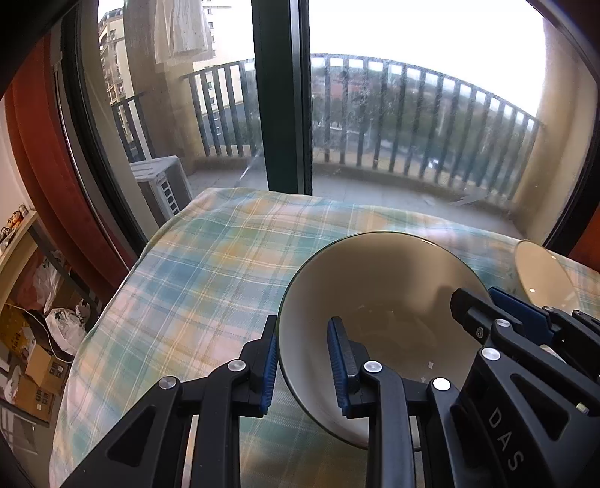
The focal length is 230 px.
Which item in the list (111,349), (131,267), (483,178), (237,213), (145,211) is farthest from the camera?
(145,211)

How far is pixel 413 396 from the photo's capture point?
2.43 inches

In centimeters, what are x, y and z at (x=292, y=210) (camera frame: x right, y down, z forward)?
(-1.2, -6.5, 29.2)

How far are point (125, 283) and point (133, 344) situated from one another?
0.093m

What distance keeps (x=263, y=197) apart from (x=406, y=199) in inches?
13.42

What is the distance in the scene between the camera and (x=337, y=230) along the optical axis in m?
0.267

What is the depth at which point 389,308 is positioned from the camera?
149mm

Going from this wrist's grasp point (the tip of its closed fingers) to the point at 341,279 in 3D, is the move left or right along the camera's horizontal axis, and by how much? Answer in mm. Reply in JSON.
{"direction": "right", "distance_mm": 25}

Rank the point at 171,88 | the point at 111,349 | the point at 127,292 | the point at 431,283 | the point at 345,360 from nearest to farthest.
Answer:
the point at 345,360 < the point at 431,283 < the point at 111,349 < the point at 127,292 < the point at 171,88

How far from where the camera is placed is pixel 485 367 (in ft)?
0.154

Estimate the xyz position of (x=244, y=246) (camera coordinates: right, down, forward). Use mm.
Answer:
(-64, -17, 254)

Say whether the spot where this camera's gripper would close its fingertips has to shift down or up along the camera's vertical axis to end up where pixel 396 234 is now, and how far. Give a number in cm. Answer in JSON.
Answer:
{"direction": "up", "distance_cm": 5.2}

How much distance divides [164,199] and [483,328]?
4.704 ft

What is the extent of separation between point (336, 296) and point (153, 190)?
1297 millimetres

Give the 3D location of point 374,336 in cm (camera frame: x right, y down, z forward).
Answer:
(5.1, 5.2, 14.9)

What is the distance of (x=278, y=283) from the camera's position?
0.221 meters

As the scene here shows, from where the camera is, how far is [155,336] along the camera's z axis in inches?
7.14

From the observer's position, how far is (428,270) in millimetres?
134

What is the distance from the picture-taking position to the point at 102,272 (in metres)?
0.597

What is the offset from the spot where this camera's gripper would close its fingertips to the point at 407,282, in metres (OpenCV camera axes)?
(0.071, -0.021, 0.011)

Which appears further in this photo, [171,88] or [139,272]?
[171,88]

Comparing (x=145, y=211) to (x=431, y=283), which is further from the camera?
(x=145, y=211)

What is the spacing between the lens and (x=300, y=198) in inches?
12.21

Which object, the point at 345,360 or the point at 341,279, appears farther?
the point at 341,279

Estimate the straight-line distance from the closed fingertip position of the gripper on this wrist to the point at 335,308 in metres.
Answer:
0.025

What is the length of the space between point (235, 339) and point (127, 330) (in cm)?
12.6

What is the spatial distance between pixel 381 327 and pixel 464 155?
43.0cm
